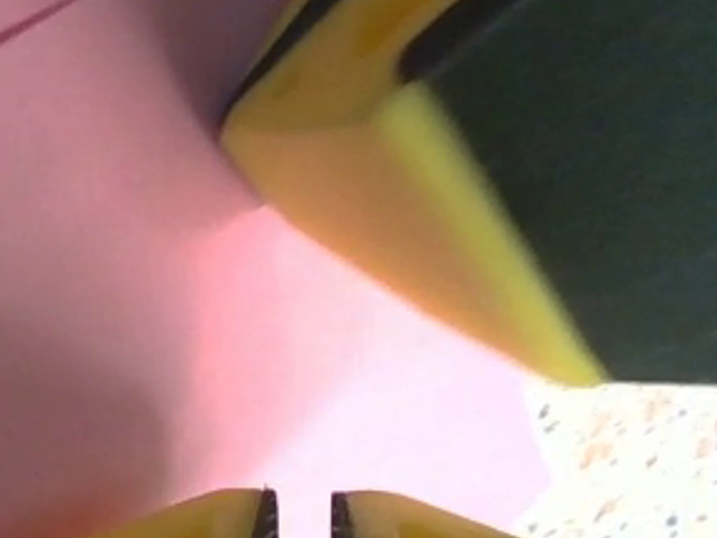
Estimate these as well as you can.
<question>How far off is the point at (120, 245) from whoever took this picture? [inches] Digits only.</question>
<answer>3.7</answer>
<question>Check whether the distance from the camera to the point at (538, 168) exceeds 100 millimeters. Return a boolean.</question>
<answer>False</answer>
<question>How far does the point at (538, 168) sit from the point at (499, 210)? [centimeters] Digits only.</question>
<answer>0.5</answer>
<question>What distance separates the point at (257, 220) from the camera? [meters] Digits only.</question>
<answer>0.105</answer>
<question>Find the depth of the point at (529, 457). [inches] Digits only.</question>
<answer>5.6</answer>
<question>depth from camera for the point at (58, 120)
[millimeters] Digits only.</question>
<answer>89</answer>
